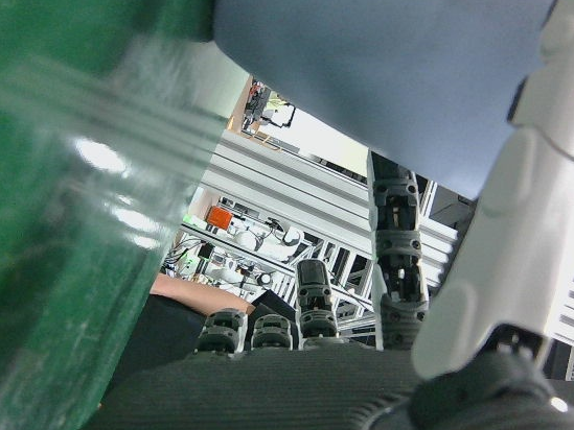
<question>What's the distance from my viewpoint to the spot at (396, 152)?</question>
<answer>15.8 cm</answer>
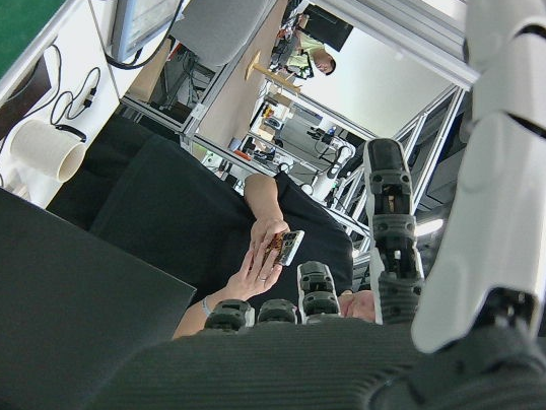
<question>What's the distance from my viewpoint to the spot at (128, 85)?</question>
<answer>118.1 cm</answer>
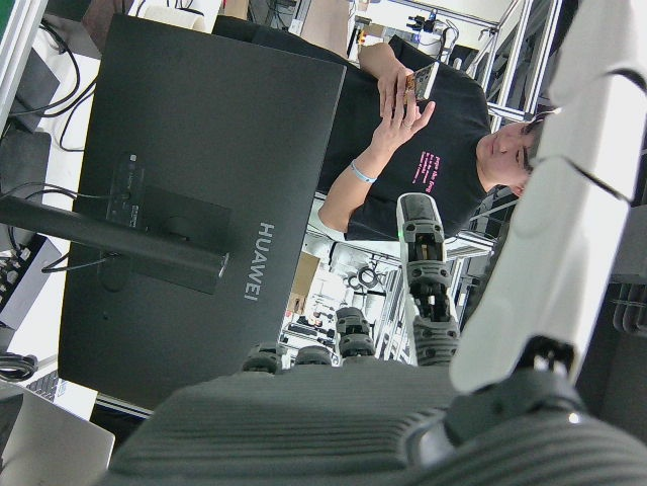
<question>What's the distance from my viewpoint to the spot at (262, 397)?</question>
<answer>8.7 cm</answer>
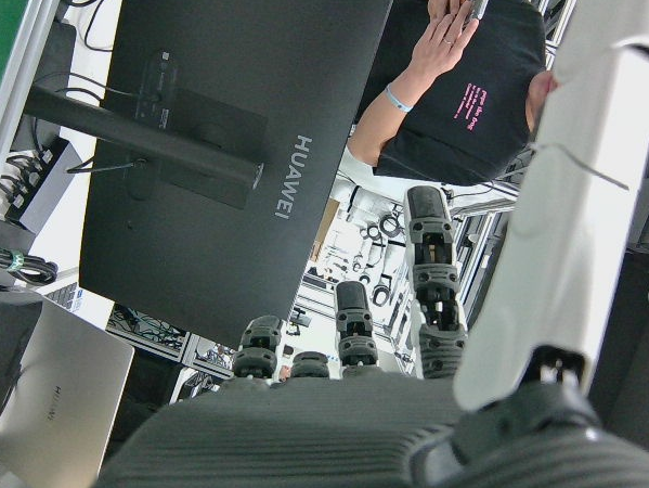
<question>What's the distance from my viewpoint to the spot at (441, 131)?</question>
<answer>115.4 cm</answer>
